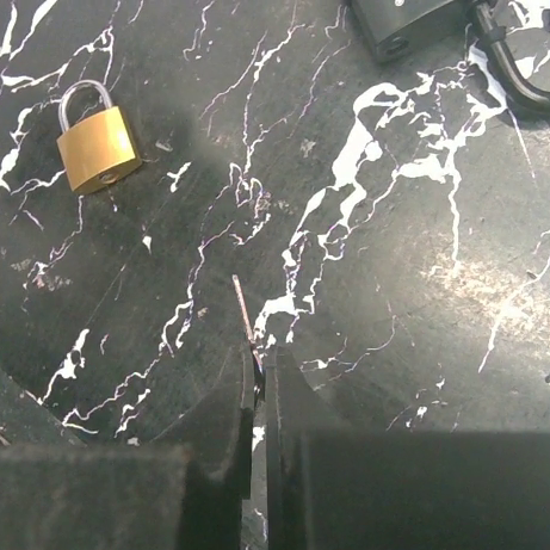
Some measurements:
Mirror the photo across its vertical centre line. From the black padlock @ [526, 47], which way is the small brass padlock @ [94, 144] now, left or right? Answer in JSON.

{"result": "right"}

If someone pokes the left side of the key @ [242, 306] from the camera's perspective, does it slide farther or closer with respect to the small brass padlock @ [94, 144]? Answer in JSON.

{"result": "farther"}

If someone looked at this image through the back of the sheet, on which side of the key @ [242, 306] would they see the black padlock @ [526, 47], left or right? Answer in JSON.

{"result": "left"}

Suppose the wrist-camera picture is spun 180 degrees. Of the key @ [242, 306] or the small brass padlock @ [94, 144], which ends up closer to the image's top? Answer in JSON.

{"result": "the key"}

